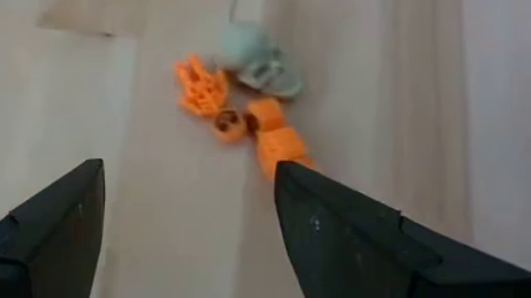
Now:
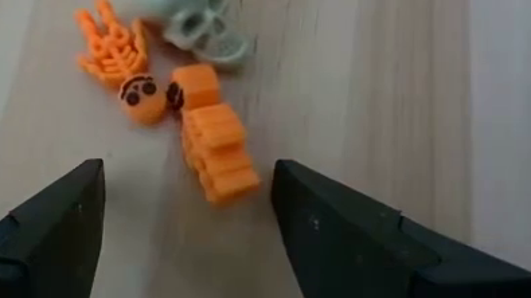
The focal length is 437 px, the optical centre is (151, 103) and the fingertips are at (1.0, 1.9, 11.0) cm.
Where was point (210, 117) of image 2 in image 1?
[280, 137]
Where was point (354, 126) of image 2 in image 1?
[382, 140]
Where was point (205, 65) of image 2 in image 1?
[271, 98]
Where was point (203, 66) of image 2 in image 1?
[270, 100]
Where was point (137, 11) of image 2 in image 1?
[221, 63]
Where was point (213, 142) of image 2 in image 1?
[284, 155]
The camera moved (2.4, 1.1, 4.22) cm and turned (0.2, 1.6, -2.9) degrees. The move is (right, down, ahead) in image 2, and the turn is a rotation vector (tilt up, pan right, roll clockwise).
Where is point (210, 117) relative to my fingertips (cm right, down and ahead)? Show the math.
In image 1: (280, 137)
Lens distortion: small
With the camera's turn undone = (280, 137) rotated by (-0.2, -1.6, 2.9) degrees = (265, 144)
Parallax in x = 265 - 210 = 55 px
Pixels from centre = 265 - 151 = 114 px
Depth = (focal length · move right - pixels from centre · move ahead) / parallax = (437 · 2.4 - 114 · 4.22) / 55 = (1048.8 - 481.08) / 55 = 567.72 / 55 = 10.3 cm
Right of the camera = (x - centre x) · depth / focal length = (210 - 151) · 10.3 / 437 = 1.4 cm
Down from the camera = (y - centre y) · depth / focal length = (117 - 103) · 10.3 / 437 = 0.3 cm
From the fingertips = (right, down, depth) - fingertips = (1.4, 0.3, 10.3) - (1.0, 1.9, 11.0) = (0.4, -1.6, -0.7) cm
Is that point where the fingertips would close? maybe
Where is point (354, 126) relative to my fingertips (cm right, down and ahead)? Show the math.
In image 1: (382, 140)
Lens distortion: small
With the camera's turn undone = (382, 140) rotated by (-0.2, -1.6, 2.9) degrees = (365, 152)
Parallax in y = 152 - 126 = 26 px
Pixels from centre = 152 - 103 = 49 px
Depth = (focal length · move down - pixels from centre · move ahead) / parallax = (437 · 1.1 - 49 · 4.22) / 26 = (480.7 - 206.78) / 26 = 273.92 / 26 = 10.5 cm
Right of the camera = (x - centre x) · depth / focal length = (354 - 151) · 10.5 / 437 = 4.9 cm
Down from the camera = (y - centre y) · depth / focal length = (126 - 103) · 10.5 / 437 = 0.6 cm
From the fingertips = (right, down, depth) - fingertips = (4.9, 0.6, 10.5) - (1.0, 1.9, 11.0) = (3.9, -1.3, -0.5) cm
Is that point where the fingertips would close? maybe
